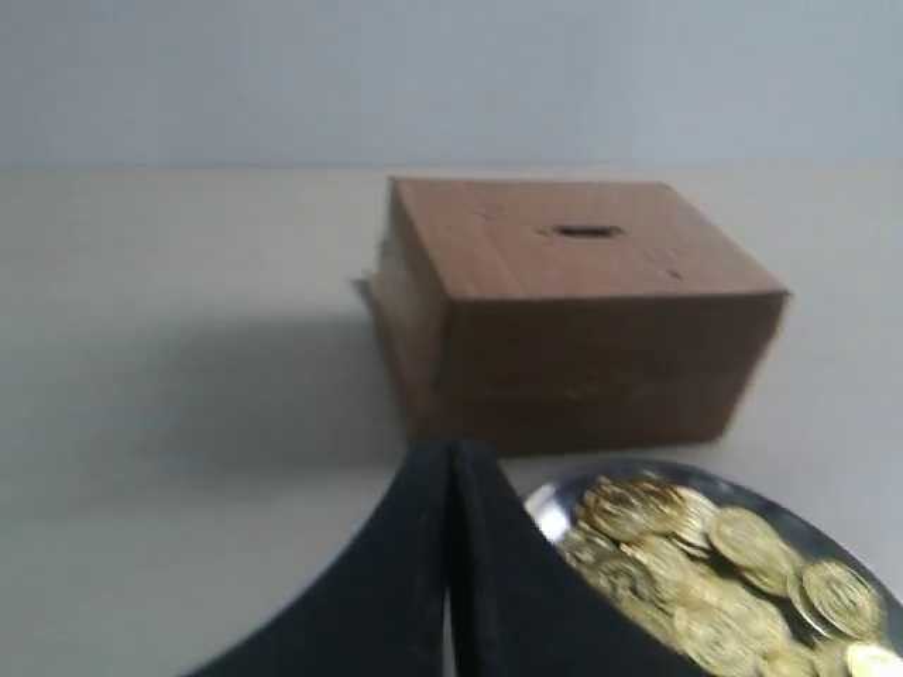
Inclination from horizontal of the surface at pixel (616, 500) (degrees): 3°
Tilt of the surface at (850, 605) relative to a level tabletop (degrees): 8°
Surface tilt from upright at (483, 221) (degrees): 90°
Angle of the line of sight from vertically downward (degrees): 54°
